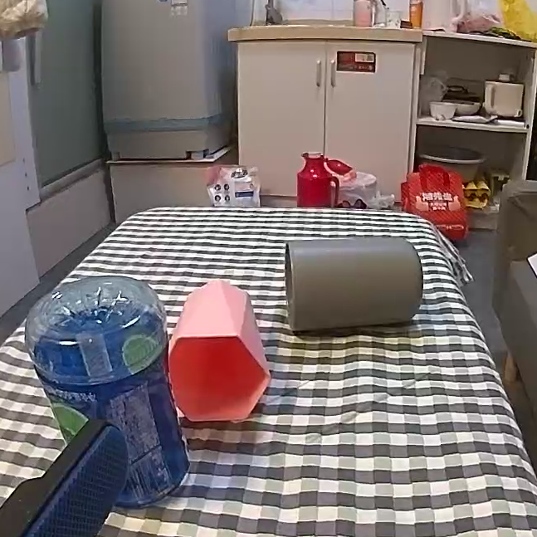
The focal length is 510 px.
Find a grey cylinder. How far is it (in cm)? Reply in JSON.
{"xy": [340, 280], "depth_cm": 37.3}
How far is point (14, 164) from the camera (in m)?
1.347
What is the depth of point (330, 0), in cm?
204.0
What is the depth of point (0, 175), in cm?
128.2
